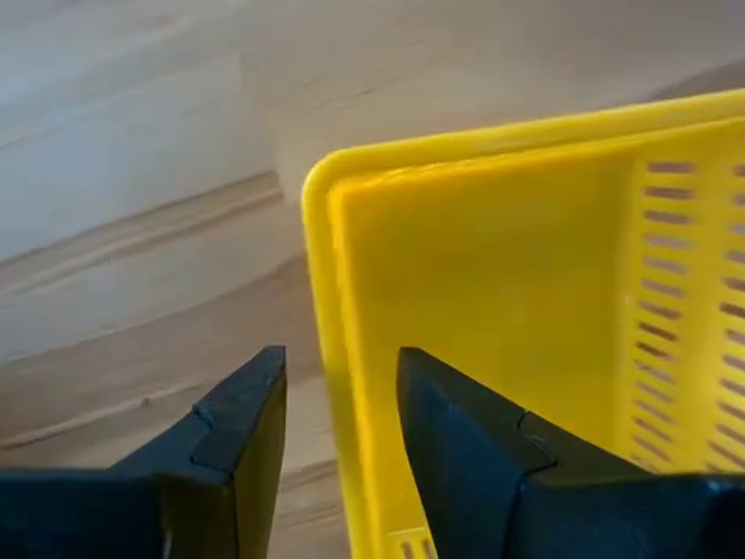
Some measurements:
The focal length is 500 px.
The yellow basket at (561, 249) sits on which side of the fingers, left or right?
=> right
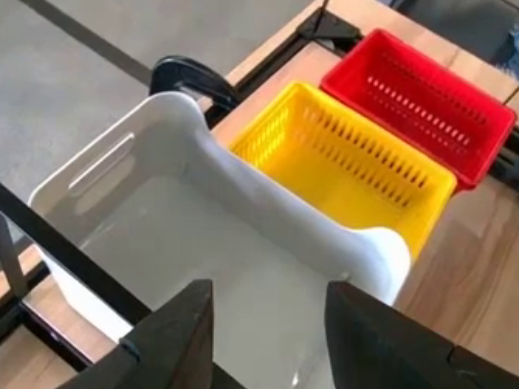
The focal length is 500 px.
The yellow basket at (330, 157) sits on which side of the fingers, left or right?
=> right
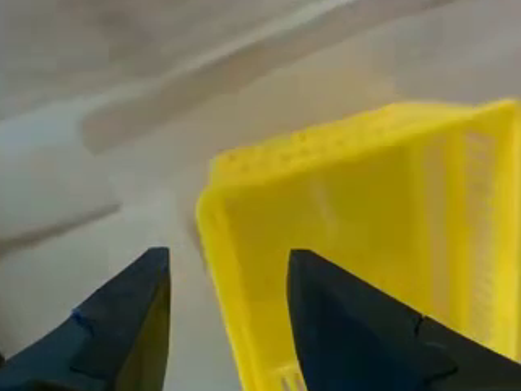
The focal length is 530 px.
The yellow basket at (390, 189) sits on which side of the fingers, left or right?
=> right
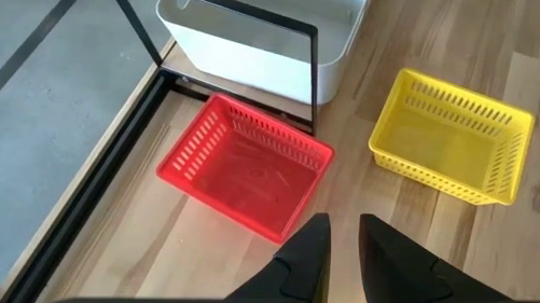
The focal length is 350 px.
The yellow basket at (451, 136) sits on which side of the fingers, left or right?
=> right
